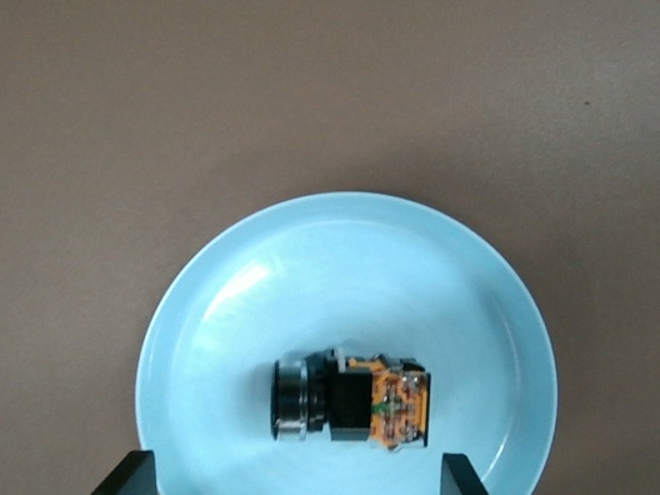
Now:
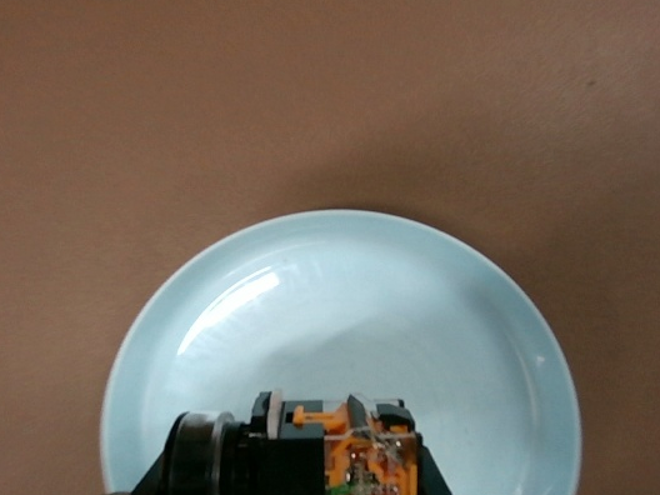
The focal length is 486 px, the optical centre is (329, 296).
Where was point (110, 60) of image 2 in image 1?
[166, 43]
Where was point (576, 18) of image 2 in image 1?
[579, 45]
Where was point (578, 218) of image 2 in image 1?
[567, 218]
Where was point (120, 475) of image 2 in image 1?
[148, 412]
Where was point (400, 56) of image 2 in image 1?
[425, 64]
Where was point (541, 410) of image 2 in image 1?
[525, 383]
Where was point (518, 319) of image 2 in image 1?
[511, 301]
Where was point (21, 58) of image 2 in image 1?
[84, 33]
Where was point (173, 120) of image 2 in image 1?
[219, 102]
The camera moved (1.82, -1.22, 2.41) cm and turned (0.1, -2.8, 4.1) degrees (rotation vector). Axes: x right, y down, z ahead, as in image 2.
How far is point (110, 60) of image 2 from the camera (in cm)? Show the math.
Same point in image 1: (166, 43)
Lens distortion: small
Corrected for the turn = (166, 43) rotated by (-0.1, 2.8, -4.1) degrees = (175, 59)
Parallax in x = 175 - 110 = 65 px
Pixels from centre = 175 - 329 = -154 px
Depth = (focal length * move right - pixels from centre * move ahead) / parallax = (486 * 1.82 - (-154) * 2.41) / 65 = (884.52 - (-371.14)) / 65 = 1255.66 / 65 = 19.3 cm
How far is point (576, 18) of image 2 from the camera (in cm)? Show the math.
Same point in image 1: (579, 45)
Lens distortion: small
Corrected for the turn = (579, 45) rotated by (-0.1, 2.8, -4.1) degrees = (590, 21)
Parallax in x = 590 - 576 = 14 px
Pixels from centre = 590 - 329 = 261 px
Depth = (focal length * move right - pixels from centre * move ahead) / parallax = (486 * 1.82 - 261 * 2.41) / 14 = (884.52 - 629.01) / 14 = 255.51 / 14 = 18.3 cm
